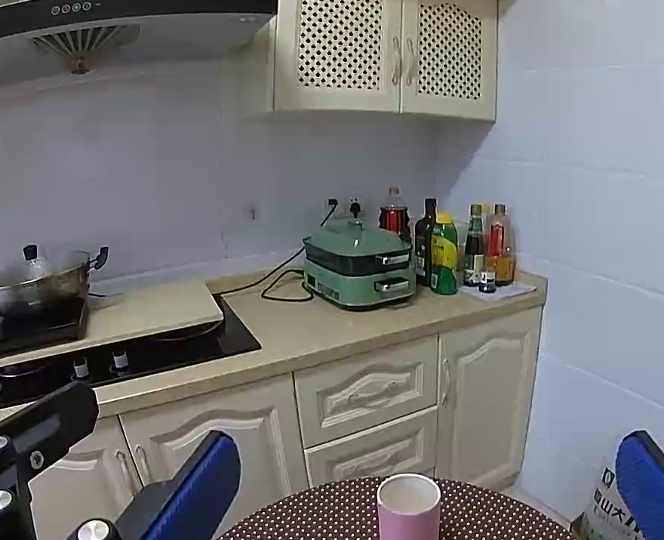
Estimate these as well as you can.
> Give me the range from the camera to point (561,180). Report lengths in feet. Tell me briefly.
In this image, the depth of point (561,180) is roughly 3.9 ft.
> Checking: how far is point (604,507) from point (177,272), in feet? Tell me briefly.
Between point (604,507) and point (177,272), the distance is 4.6 ft.
> How far is the upright pink cup at (408,518) from me, looking through this camera, in feet? Tell me briefly.
The upright pink cup at (408,518) sits 1.6 ft from the camera.
